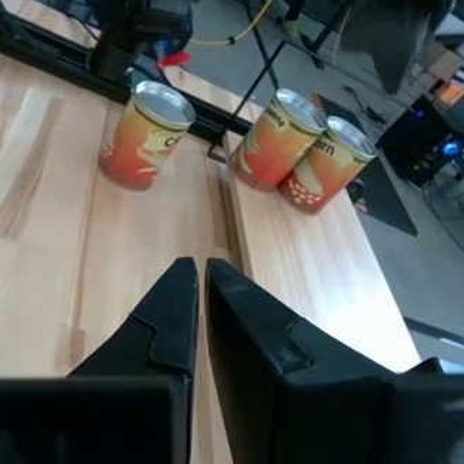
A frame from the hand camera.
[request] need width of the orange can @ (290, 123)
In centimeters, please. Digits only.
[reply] 6.2
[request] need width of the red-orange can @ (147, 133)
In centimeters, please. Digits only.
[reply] 6.2
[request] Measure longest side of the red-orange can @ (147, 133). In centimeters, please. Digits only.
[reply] 11.3
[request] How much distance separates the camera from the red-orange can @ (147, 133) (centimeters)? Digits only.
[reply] 45.8
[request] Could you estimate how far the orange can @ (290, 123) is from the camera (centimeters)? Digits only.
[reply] 48.7
